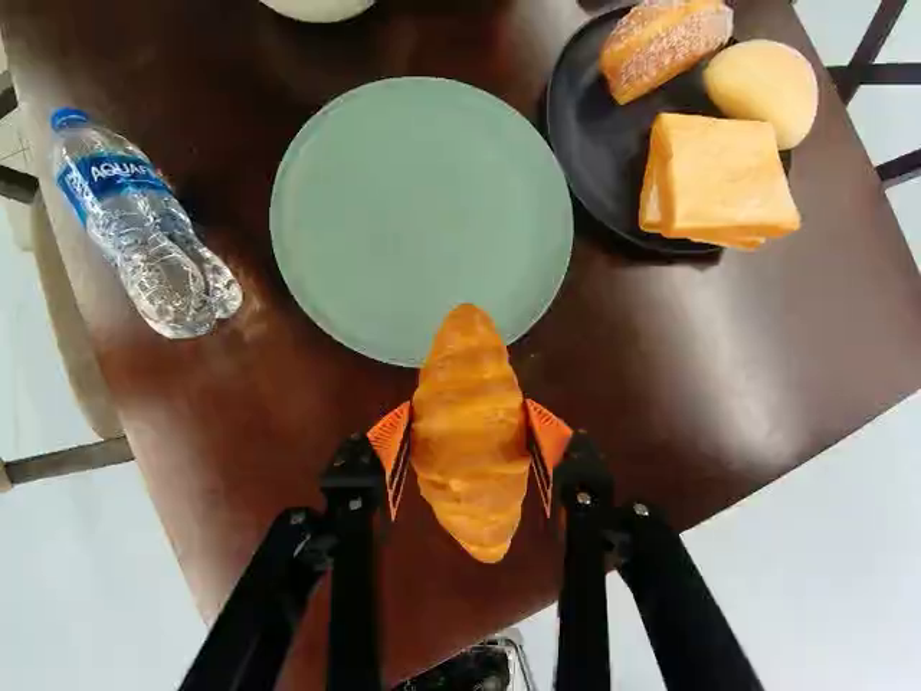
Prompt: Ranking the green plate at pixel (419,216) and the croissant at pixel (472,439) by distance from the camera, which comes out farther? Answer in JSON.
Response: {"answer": "green plate"}

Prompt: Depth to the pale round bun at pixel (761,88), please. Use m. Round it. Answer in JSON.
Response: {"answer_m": 0.30}

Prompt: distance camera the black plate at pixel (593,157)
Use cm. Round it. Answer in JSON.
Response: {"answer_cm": 33}

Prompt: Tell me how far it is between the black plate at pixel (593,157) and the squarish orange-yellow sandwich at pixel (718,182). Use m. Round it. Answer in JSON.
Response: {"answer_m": 0.11}

